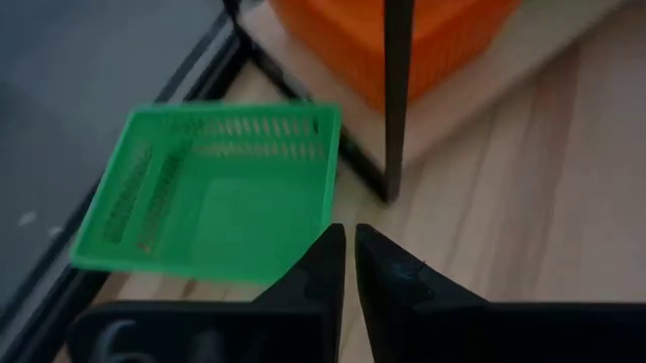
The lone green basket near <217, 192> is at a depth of 25.1 centimeters.
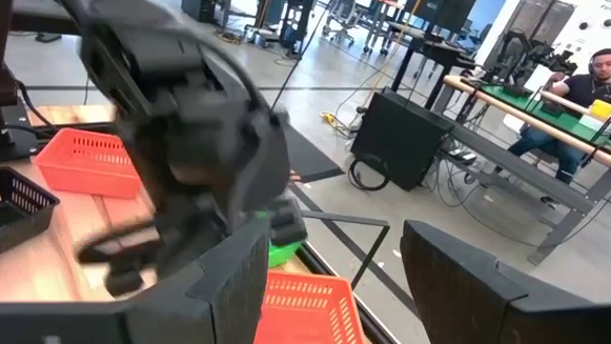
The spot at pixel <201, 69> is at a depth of 23.9 centimeters.
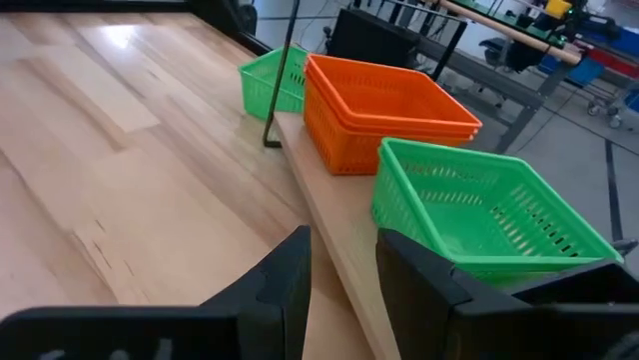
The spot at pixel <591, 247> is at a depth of 23.5 centimeters.
